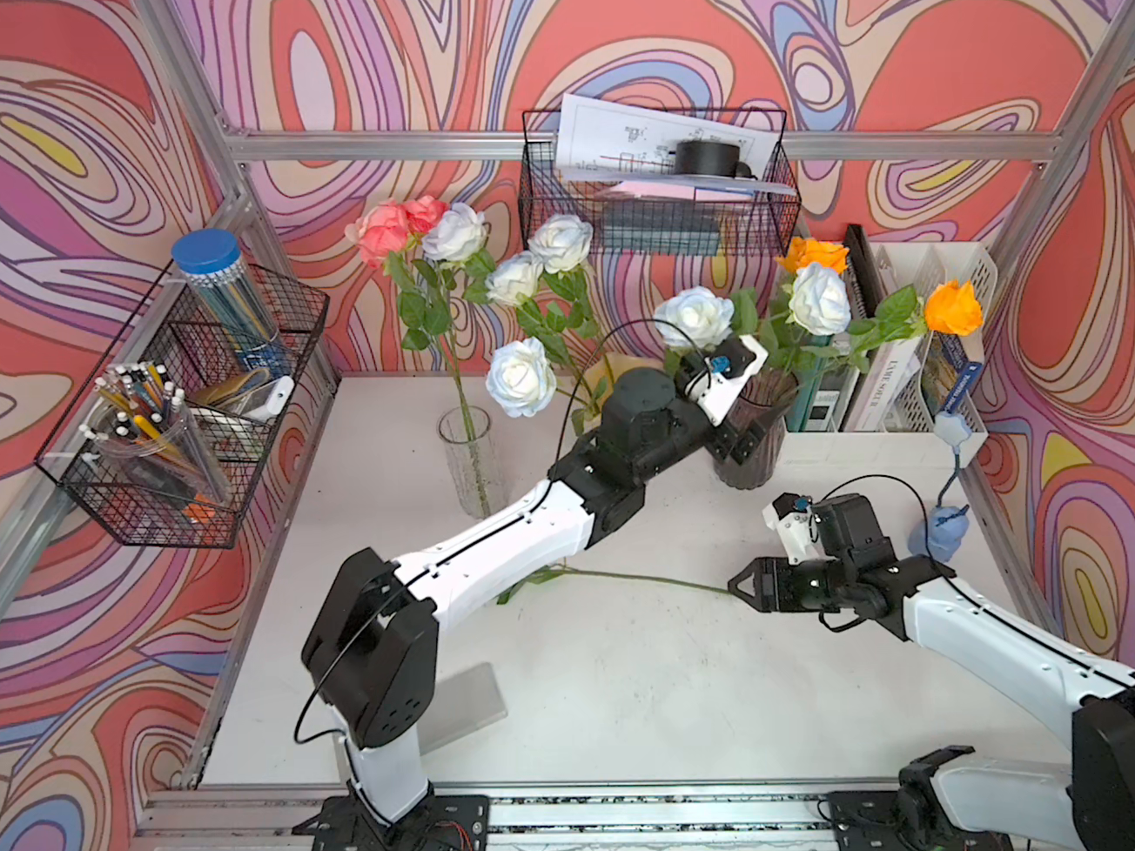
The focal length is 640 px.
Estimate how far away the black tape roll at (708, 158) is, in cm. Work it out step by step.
Edges: (675, 155), (742, 160)
Real size ≈ 8.8 cm
Apparent size = √((742 - 675)² + (160 - 155)²) = 67 px
Depth = focal length × real size / apparent size = 640 × 8.8 / 67 = 84.1 cm
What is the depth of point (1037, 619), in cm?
94.4
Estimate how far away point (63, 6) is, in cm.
66.7
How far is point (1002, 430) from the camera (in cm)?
105.6
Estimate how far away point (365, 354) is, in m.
1.228
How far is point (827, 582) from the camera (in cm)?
73.0
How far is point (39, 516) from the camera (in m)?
0.593
